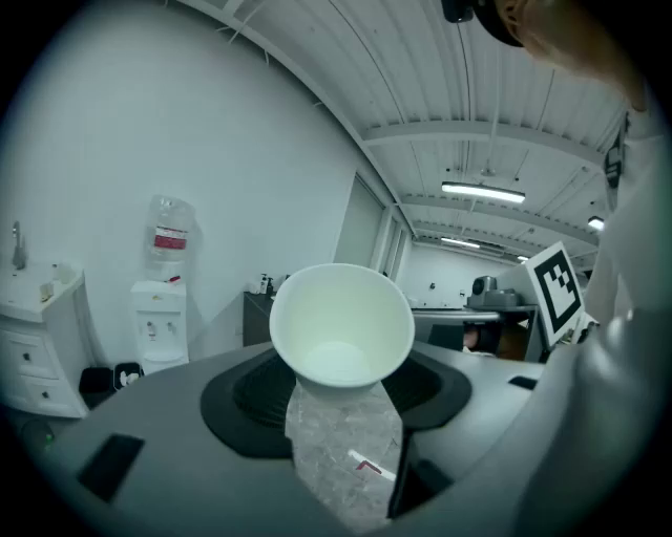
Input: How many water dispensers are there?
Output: One
Input: The spot at pixel (342, 323) is how far from the camera? Give it in cm. Leave out the unit.
Output: 9
Input: which one closer to camera, the surface at (255, 263) or the surface at (439, 176)?
Output: surface at (255, 263)
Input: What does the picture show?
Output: A fisheye view of a white-walled room with a metal ceiling, showing a white cup between black gripper fingers, a water dispenser and a sink cabinet on the left, and a black-and-white marker on the right.
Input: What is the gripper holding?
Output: A white cup
